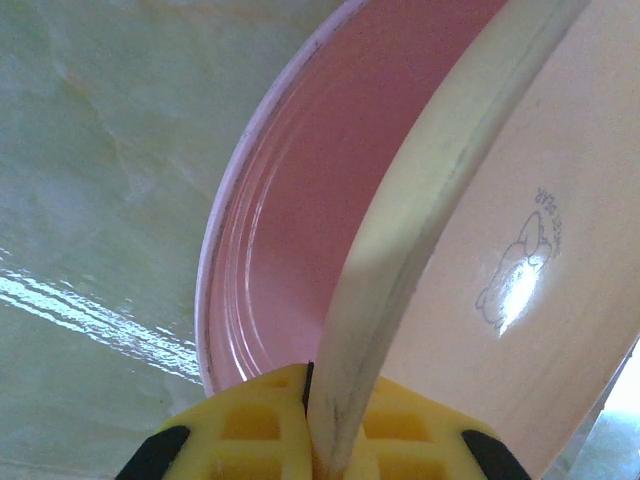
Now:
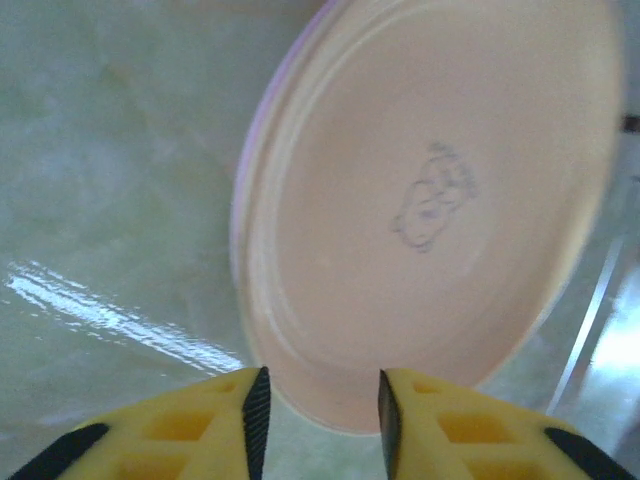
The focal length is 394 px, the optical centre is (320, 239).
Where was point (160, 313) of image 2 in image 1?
[129, 377]
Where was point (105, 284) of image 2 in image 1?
[59, 348]
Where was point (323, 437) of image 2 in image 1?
out of view
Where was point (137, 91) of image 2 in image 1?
[106, 114]
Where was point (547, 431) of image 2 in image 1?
on the gripper
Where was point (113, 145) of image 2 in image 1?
[72, 182]
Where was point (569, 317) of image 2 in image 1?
hidden
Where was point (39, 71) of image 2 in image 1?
out of view
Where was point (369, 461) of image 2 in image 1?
out of view
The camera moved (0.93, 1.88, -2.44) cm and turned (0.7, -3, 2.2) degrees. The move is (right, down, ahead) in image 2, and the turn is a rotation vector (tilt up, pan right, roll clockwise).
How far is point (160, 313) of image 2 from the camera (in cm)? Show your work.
Same point in image 1: (129, 377)
Lens distortion: small
Without the rotation = (129, 377) rotated by (-0.7, 3, -2.2) degrees = (158, 386)
Disparity in y = 386 − 313 = 73 px
Pixels from centre = 386 − 239 = 147 px
Depth = (focal length × move down − pixels from centre × move ahead) ÷ disparity = (394 × 1.88 − 147 × (-2.44)) ÷ 73 = (740.72 − (-358.68)) ÷ 73 = 1099.4 ÷ 73 = 15.1 cm
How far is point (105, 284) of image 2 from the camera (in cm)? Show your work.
Same point in image 1: (59, 348)
Lens distortion: small
Without the rotation = (59, 348) rotated by (-0.7, 3, -2.2) degrees = (91, 359)
Disparity in y = 359 − 284 = 75 px
Pixels from centre = 359 − 239 = 120 px
Depth = (focal length × move down − pixels from centre × move ahead) ÷ disparity = (394 × 1.88 − 120 × (-2.44)) ÷ 75 = (740.72 − (-292.8)) ÷ 75 = 1033.52 ÷ 75 = 13.8 cm
